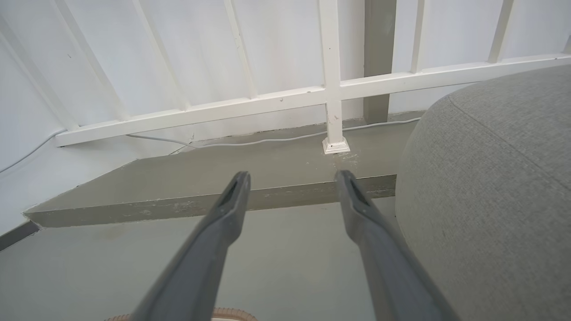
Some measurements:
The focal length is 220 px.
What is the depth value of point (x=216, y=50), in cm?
Depth: 74.0 cm.
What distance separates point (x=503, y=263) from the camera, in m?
It's about 0.155 m away.
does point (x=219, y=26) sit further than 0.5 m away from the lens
Yes.
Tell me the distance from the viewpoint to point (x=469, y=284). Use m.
The camera is 0.189 m from point (x=469, y=284).
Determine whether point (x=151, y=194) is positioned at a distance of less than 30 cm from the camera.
No.
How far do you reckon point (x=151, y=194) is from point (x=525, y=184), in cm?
Looks like 74.8 cm.
